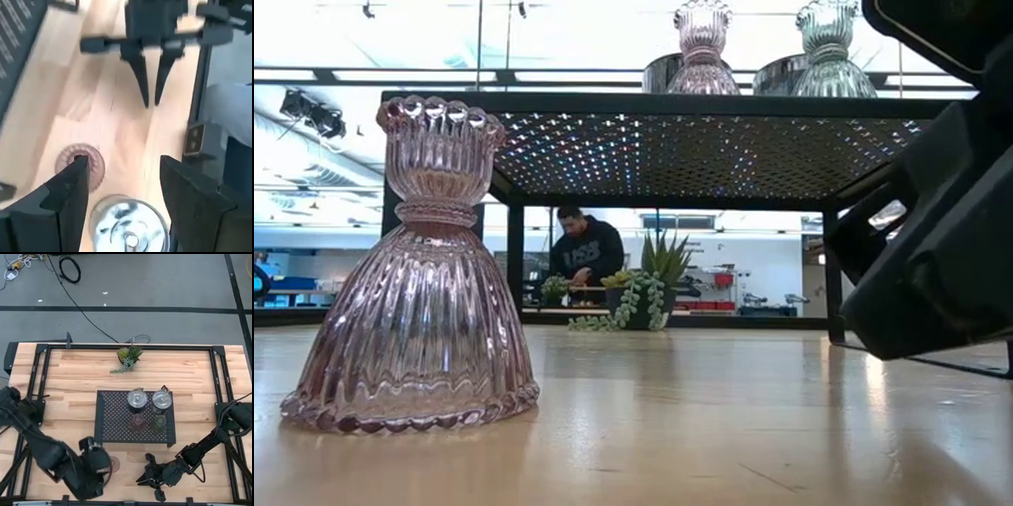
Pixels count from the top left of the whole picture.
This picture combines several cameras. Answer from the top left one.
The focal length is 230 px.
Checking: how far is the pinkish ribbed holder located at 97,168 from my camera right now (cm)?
The depth is 31.8 centimetres.
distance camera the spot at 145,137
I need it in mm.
Somewhere near 345 millimetres.
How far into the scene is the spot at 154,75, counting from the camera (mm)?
It's 377 millimetres away.
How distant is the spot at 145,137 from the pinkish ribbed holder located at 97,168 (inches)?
approx 3.4 inches
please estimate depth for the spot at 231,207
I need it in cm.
Roughly 6.2 centimetres from the viewpoint.
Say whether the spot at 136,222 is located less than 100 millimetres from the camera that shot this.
No
